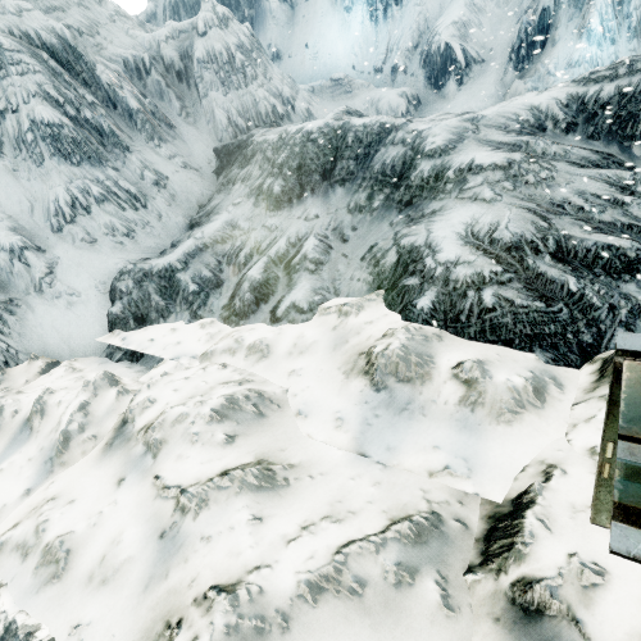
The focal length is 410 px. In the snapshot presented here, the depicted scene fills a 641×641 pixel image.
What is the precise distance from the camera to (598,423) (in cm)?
584

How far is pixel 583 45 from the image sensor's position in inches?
620

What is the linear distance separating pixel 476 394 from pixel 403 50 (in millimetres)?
21838

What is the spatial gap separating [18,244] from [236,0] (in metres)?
25.0

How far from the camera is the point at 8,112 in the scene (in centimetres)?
1363

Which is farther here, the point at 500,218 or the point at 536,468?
the point at 500,218

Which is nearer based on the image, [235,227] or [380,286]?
[380,286]

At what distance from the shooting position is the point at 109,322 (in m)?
11.9

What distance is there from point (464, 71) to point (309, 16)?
12880 millimetres

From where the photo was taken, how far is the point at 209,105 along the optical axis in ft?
59.2

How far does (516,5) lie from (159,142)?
1736 cm

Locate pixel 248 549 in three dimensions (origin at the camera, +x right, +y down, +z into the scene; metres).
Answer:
(-0.91, 2.83, 5.06)

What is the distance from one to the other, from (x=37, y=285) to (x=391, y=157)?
1157 cm

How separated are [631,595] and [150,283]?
12102 mm

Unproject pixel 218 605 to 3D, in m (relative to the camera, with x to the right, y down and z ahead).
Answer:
(-1.11, 3.06, 4.37)

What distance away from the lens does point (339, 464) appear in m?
6.32

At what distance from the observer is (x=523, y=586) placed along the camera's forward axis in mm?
4266

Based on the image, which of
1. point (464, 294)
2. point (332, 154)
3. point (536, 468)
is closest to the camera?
point (536, 468)

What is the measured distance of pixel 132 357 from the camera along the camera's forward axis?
11.3 m

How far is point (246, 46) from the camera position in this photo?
18.1 meters

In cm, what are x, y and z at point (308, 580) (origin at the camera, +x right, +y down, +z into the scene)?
(-15, 287, 457)

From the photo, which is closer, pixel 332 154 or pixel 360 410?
pixel 360 410

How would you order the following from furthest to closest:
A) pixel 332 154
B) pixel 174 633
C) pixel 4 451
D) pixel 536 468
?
pixel 332 154, pixel 4 451, pixel 536 468, pixel 174 633
